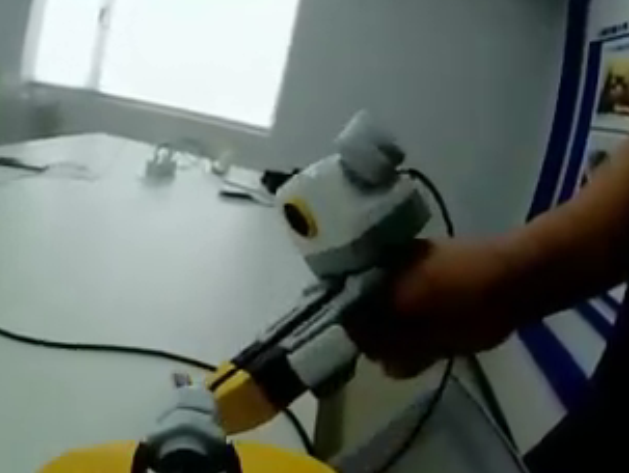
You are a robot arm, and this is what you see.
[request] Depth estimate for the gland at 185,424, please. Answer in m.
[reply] about 0.11 meters
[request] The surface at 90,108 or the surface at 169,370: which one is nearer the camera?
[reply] the surface at 169,370
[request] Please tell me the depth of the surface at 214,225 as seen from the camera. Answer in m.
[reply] about 1.08 meters
